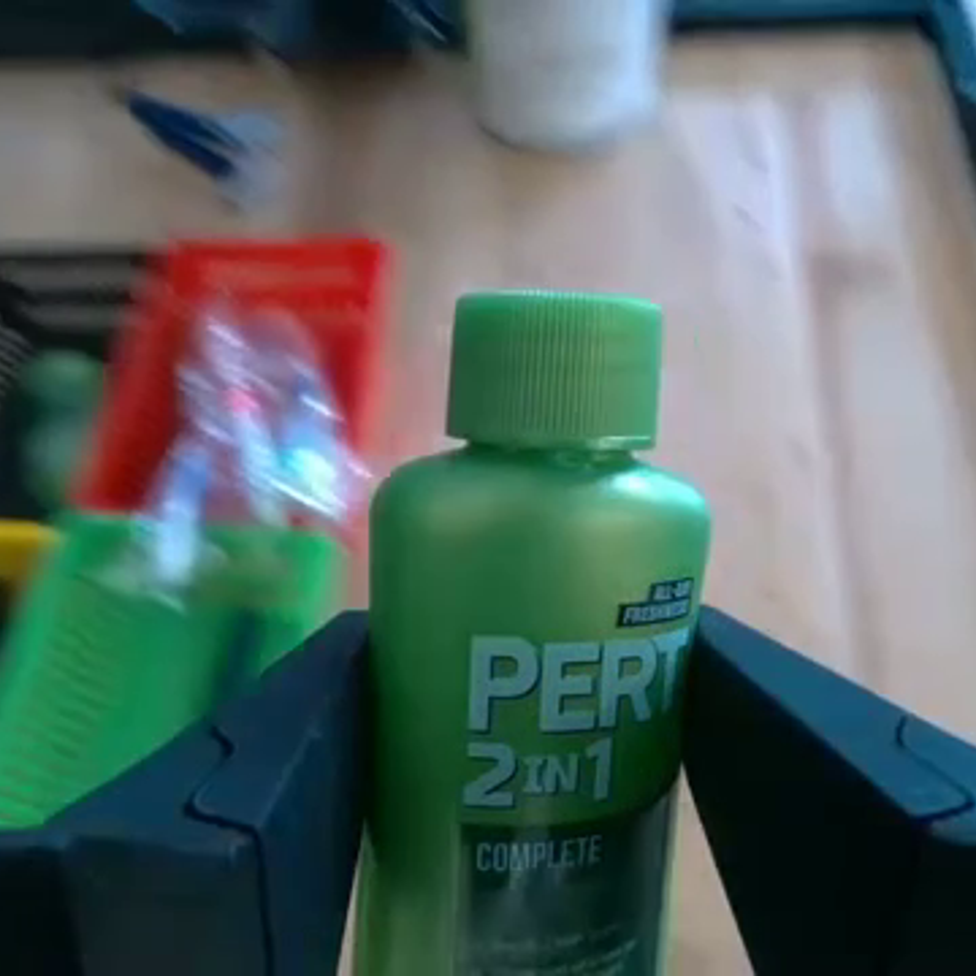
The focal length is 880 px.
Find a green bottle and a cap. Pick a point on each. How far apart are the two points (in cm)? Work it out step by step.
Green bottle: at (538, 543), depth ~ 8.2 cm
Cap: at (557, 351), depth ~ 8.6 cm
Offset in the image plane ~ 1.9 cm
Depth offset = 8.6 - 8.2 = 0.4 cm
Straight-line distance = sqrt(offset in the image plane**2 + depth offset**2) = sqrt(1.9**2 + 0.4**2) = 1.9 cm
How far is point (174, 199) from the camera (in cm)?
53.1
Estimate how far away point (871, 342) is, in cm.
42.4
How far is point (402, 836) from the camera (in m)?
0.090
